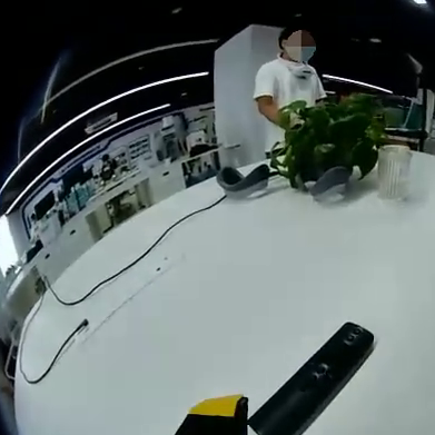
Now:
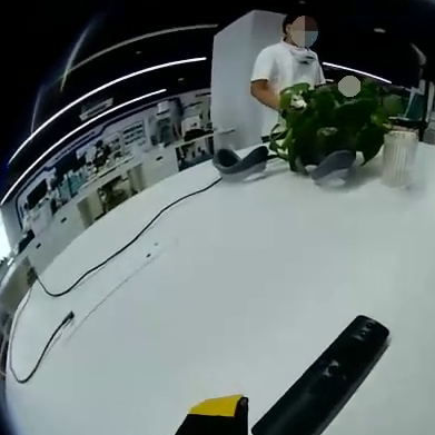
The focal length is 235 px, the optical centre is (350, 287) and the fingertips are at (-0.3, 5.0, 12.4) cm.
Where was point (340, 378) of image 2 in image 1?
[327, 377]
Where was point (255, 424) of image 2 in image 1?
[253, 417]
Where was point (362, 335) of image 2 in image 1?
[349, 340]
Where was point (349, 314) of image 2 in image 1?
[339, 320]
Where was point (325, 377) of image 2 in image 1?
[314, 377]
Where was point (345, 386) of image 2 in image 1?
[332, 384]
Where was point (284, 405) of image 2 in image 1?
[278, 400]
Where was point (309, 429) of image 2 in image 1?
[300, 421]
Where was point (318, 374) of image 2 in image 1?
[308, 374]
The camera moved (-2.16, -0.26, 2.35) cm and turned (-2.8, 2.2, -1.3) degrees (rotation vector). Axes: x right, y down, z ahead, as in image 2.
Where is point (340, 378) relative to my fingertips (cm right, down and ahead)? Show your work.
In image 1: (327, 377)
Lens distortion: small
Without the rotation = (327, 377) rotated by (2.8, -2.2, 1.3) degrees = (316, 364)
Shift in x = 316 - 340 = -24 px
Pixels from centre = 316 - 350 = -34 px
Depth = (focal length * move right - pixels from centre * move ahead) / shift = (235 * (-2.16) - (-34) * 2.35) / (-24) = (-507.6 - (-79.9)) / (-24) = -427.7 / (-24) = 17.8 cm
Right of the camera: about -0.7 cm
Down from the camera: about 7.3 cm
Offset = (right, down, depth) - fingertips = (-0.7, 7.3, 17.8) - (-0.3, 5.0, 12.4) = (-0.4, 2.3, 5.4) cm
Between the fingers? no
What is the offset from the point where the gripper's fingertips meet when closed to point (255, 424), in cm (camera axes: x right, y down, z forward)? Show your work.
In image 1: (253, 417)
Lens distortion: large, but it mostly cancels out here
Without the rotation = (253, 417) rotated by (2.8, -2.2, 1.3) degrees = (242, 402)
Shift in y = 402 - 424 = -22 px
Pixels from centre = 402 - 287 = 115 px
Depth = (focal length * move down - pixels from centre * move ahead) / shift = (235 * (-0.26) - 115 * 2.35) / (-22) = (-61.1 - 270.25) / (-22) = -331.35 / (-22) = 15.1 cm
Right of the camera: about -7.4 cm
Down from the camera: about 10.8 cm
Offset = (right, down, depth) - fingertips = (-7.4, 10.8, 15.1) - (-0.3, 5.0, 12.4) = (-7.1, 5.8, 2.7) cm
Between the fingers? no
